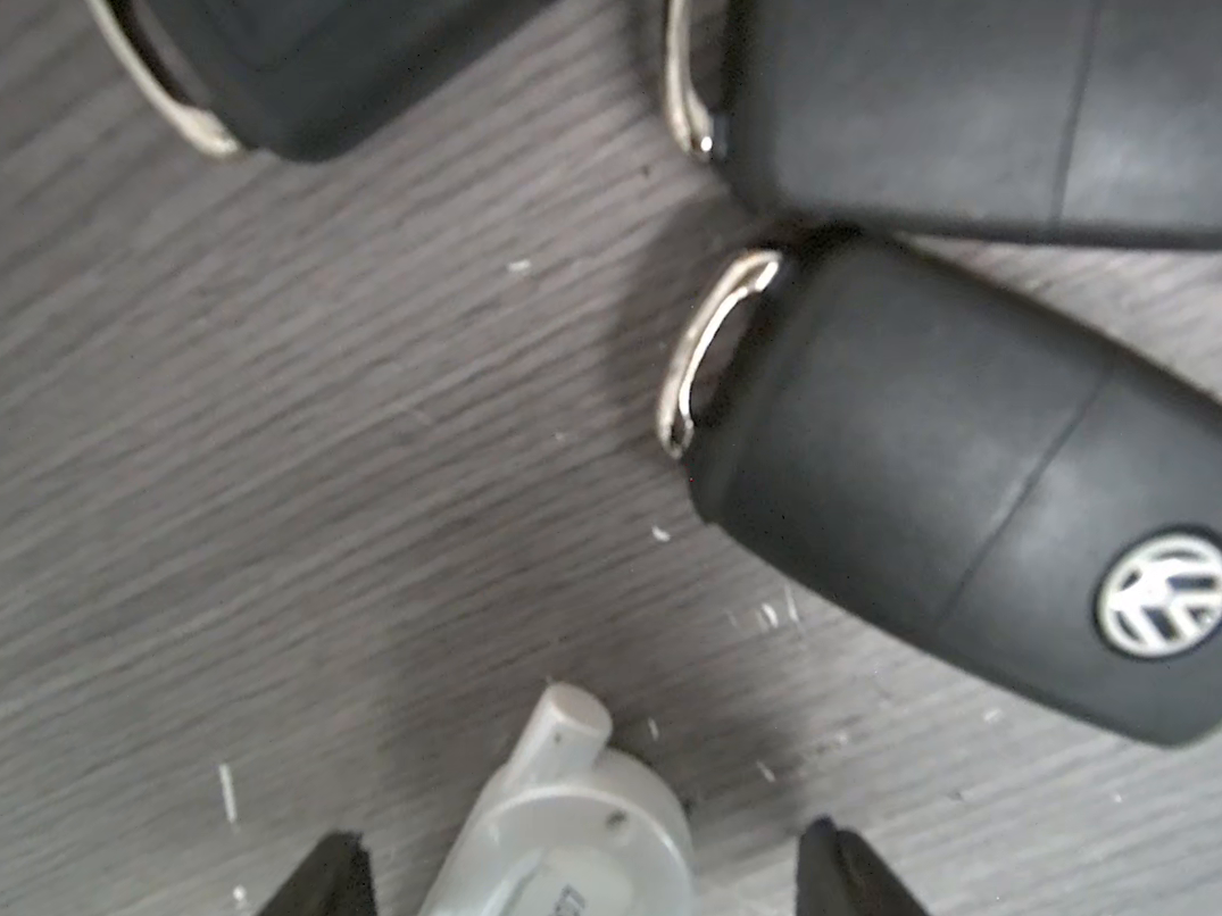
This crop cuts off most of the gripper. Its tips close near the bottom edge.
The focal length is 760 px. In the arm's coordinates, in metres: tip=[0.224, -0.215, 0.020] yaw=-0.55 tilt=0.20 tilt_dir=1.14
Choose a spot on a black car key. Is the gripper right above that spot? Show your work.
Black car key: pixel (863, 423)
Spot straight below the gripper: (574, 882)
Gap right in the picture ≈ 0.027 m
Gap up in the picture ≈ 0.057 m
Picture right, in the arm's axes = (cos(yaw), sin(yaw)) = (cos(-0.55), sin(-0.55)) = (0.853, -0.523)
Picture up, in the arm's axes = (-sin(yaw), cos(yaw)) = (0.523, 0.853)
Move = gap right × picture right + gap up × picture up = 0.027 × (0.853, -0.523) + 0.057 × (0.523, 0.853) = (0.053, 0.034) m
New position = tip + move = (0.224, -0.215) + (0.053, 0.034) = (0.277, -0.181) m
Distance to move = √(0.053² + 0.034²) = 0.063 m
Lined up (within 0.02 m)? 0.063 ≥ 0.02, so no
